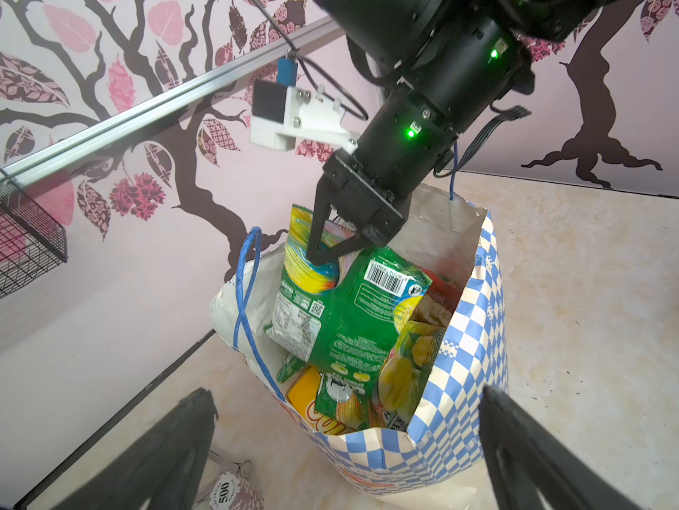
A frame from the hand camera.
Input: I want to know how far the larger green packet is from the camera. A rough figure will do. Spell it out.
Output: eleven inches
